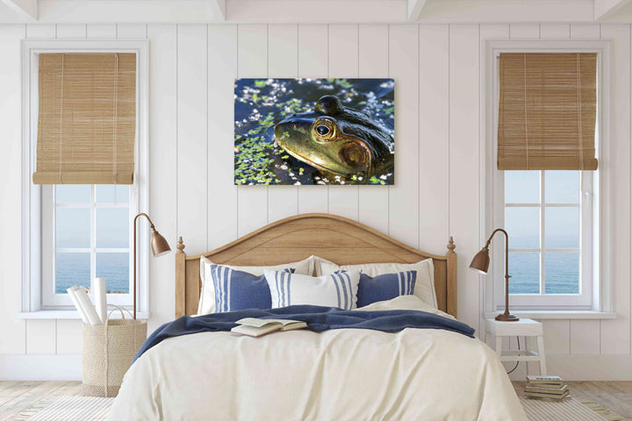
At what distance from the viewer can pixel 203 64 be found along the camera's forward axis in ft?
13.9

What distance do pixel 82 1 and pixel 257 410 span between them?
327 centimetres

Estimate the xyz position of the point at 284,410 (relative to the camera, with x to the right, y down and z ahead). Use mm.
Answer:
(-132, 853, 2449)

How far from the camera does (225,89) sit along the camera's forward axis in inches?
167

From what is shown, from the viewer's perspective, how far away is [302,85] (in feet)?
13.8

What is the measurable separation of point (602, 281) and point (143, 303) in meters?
3.37

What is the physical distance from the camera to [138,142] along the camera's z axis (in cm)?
425

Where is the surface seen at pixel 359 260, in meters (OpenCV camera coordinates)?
(0.31, 0.36, 4.13)

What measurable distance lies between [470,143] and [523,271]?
1.05 m

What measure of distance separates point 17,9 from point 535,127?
374 cm

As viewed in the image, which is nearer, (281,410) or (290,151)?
(281,410)

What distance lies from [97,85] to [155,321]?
178 cm

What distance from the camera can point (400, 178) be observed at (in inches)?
167

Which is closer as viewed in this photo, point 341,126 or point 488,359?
point 488,359

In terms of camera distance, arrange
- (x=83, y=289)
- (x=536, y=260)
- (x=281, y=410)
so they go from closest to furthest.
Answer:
1. (x=281, y=410)
2. (x=83, y=289)
3. (x=536, y=260)

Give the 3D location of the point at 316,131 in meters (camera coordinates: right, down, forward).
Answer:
(0.00, -0.58, 4.21)

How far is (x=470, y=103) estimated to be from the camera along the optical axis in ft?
13.9

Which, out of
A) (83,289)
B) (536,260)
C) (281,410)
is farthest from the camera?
(536,260)

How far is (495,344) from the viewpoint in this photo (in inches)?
155

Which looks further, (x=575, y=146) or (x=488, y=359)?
(x=575, y=146)

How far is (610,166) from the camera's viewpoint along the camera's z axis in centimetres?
422

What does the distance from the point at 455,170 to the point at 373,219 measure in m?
0.70

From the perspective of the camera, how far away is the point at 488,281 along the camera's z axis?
13.9 ft
